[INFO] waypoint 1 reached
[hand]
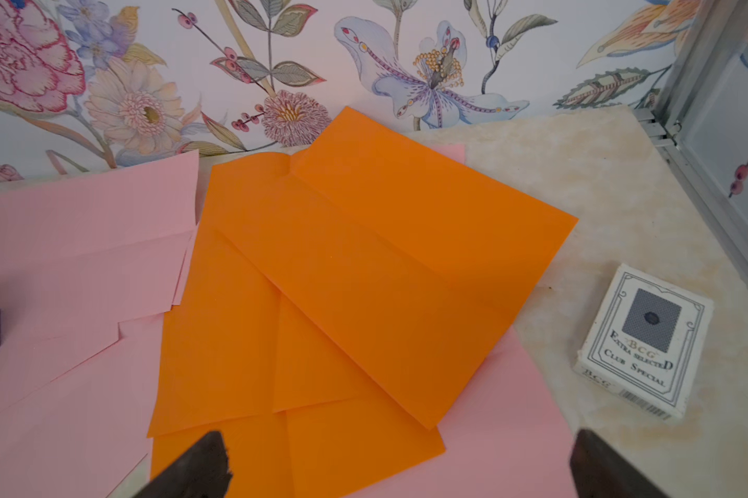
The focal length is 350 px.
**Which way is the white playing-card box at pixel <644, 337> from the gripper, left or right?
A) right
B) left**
A

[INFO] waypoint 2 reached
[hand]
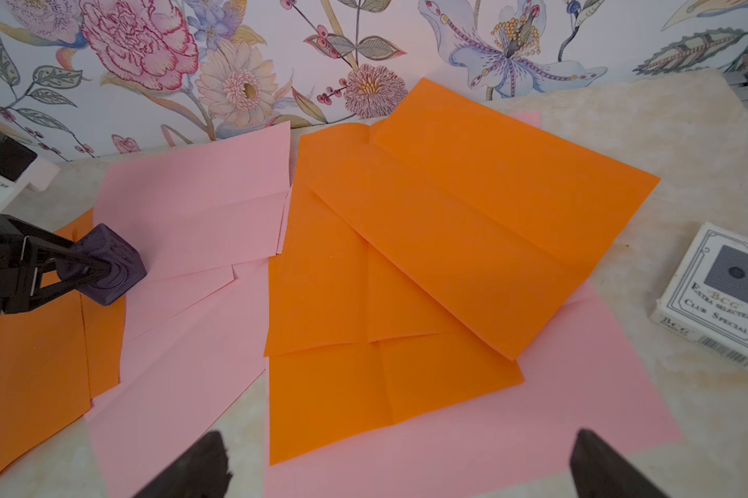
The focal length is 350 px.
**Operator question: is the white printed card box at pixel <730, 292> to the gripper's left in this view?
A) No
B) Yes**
A

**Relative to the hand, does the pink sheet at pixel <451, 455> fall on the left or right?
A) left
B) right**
B

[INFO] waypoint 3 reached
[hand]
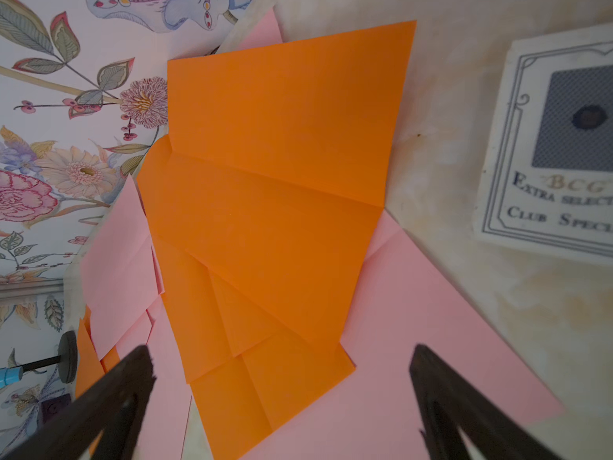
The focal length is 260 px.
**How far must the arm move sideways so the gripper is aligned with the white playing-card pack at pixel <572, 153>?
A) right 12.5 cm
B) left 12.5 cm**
A

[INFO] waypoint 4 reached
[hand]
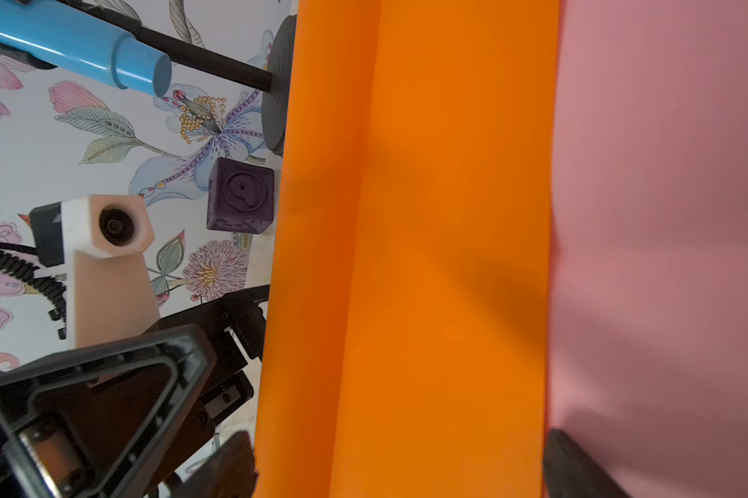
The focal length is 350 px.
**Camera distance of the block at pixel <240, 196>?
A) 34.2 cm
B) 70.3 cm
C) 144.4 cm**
A

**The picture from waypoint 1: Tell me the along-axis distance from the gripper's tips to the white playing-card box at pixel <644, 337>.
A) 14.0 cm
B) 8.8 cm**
A

